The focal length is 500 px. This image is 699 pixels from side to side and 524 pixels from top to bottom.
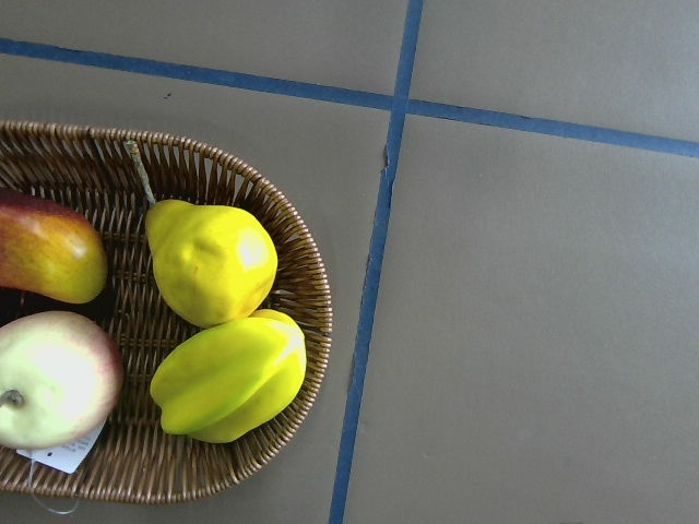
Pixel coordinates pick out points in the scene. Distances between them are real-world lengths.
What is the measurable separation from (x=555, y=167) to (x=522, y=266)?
0.07 meters

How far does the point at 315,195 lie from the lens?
0.35 meters

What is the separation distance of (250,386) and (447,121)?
0.22 meters

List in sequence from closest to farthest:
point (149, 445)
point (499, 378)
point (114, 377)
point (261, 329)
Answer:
point (261, 329), point (114, 377), point (149, 445), point (499, 378)

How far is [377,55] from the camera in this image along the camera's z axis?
0.35m

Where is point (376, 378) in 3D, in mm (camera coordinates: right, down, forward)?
(18, 84, 360)

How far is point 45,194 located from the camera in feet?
1.10

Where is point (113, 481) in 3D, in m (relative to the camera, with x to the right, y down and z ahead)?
(-0.149, 0.139, 0.316)

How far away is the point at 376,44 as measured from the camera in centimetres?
34.6

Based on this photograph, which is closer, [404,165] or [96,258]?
[96,258]

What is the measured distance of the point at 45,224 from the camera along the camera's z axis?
0.29 metres

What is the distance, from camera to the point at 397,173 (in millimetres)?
352

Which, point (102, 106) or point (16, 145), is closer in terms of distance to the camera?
point (16, 145)

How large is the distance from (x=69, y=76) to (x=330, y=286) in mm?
229

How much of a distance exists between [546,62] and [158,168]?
0.27 meters

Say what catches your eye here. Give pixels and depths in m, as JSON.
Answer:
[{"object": "pear", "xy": [211, 260], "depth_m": 0.268}, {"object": "starfruit", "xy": [229, 374], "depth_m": 0.279}]

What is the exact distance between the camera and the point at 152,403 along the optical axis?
1.134ft

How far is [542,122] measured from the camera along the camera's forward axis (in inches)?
13.83
